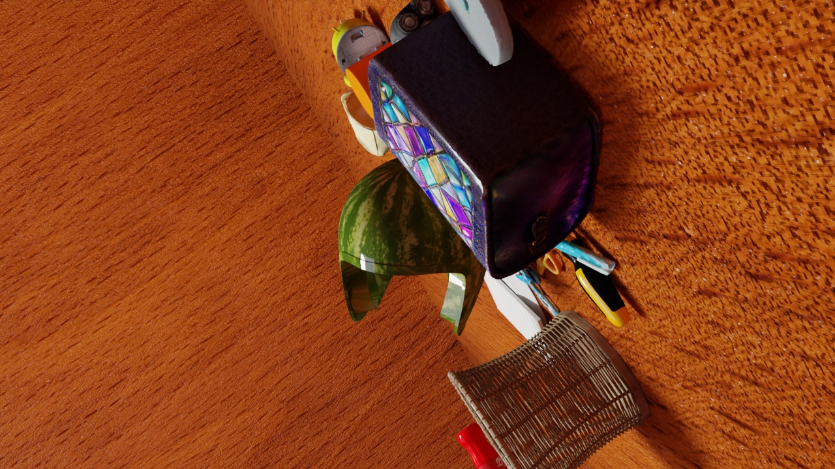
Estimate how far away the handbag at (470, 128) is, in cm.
57.5
